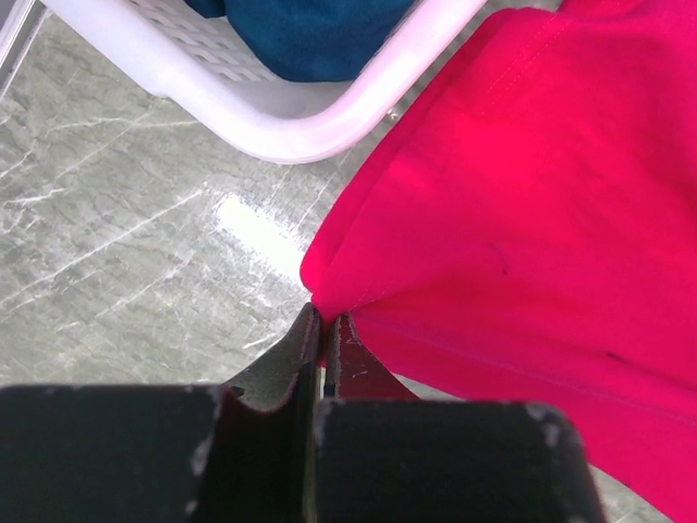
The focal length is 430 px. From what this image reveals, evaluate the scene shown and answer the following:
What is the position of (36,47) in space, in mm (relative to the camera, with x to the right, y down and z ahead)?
(-183, -128, 249)

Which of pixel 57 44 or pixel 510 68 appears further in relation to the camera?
pixel 57 44

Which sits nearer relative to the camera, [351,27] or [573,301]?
[351,27]

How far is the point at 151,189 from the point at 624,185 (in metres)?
0.267

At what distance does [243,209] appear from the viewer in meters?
0.256

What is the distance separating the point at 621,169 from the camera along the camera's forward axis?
21.6cm

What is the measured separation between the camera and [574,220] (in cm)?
22.3

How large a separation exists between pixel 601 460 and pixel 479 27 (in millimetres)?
240

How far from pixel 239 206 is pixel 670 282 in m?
0.242

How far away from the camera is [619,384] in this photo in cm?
22.5

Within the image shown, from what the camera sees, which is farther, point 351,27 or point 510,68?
point 510,68

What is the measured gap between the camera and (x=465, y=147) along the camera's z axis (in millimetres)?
217

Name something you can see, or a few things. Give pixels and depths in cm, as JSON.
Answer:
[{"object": "red cloth", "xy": [523, 196], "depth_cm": 22.1}]

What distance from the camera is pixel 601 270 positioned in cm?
22.6

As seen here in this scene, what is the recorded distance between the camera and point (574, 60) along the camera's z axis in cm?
20.6

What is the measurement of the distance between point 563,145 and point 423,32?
0.126 m

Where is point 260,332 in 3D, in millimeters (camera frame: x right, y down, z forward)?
(-55, 44, 273)

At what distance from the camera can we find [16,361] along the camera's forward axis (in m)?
0.303
